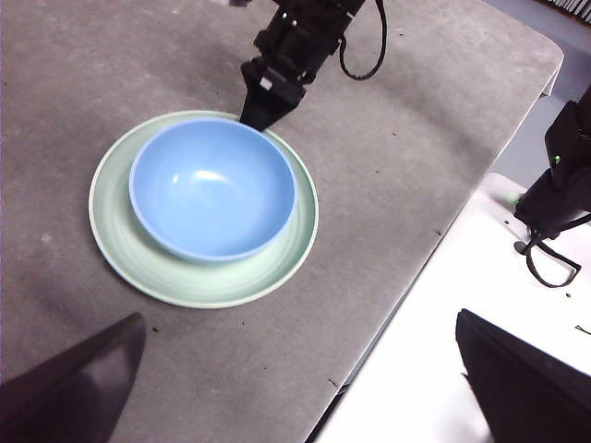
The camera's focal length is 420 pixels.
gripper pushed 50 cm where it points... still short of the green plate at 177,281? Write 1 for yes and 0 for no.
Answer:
0
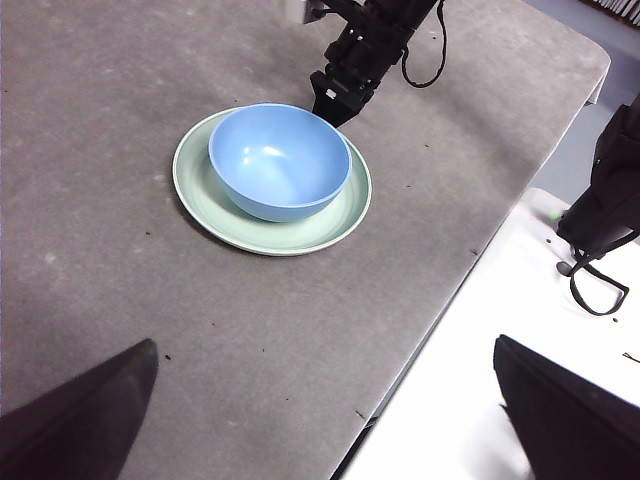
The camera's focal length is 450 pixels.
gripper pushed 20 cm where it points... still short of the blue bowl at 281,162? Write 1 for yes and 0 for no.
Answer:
1
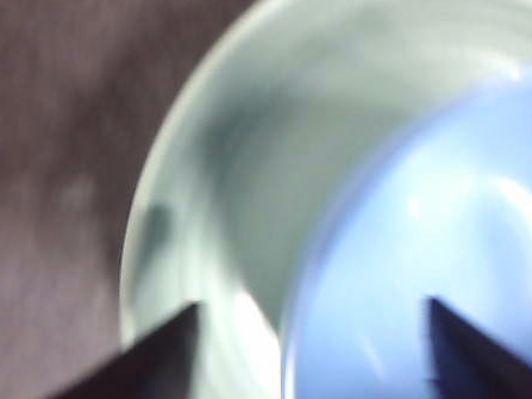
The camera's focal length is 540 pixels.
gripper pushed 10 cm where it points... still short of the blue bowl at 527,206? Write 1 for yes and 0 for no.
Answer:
0
